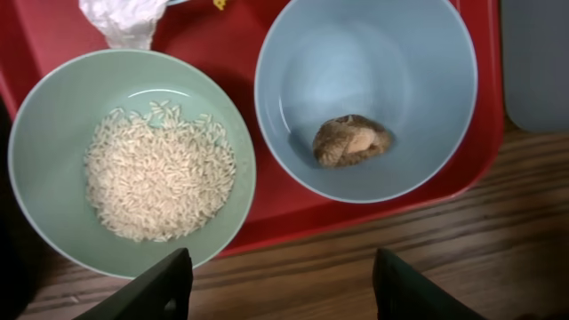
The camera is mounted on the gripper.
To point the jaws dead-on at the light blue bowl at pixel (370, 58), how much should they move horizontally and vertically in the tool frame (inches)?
right 2.3 in, up 2.0 in

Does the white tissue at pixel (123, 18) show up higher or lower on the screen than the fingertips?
higher

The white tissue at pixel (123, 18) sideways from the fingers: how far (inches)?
left 3.3 in

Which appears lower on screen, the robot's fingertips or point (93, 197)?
the robot's fingertips

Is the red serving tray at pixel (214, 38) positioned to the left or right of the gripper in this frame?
left

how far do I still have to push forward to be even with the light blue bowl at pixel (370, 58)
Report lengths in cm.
approx. 13.1 cm

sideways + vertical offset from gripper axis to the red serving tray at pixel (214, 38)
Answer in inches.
left 1.7 in, up 2.4 in

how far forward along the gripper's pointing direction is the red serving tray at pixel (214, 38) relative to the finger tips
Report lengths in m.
approx. 0.126 m

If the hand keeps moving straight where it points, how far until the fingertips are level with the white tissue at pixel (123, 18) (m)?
approx. 0.095 m

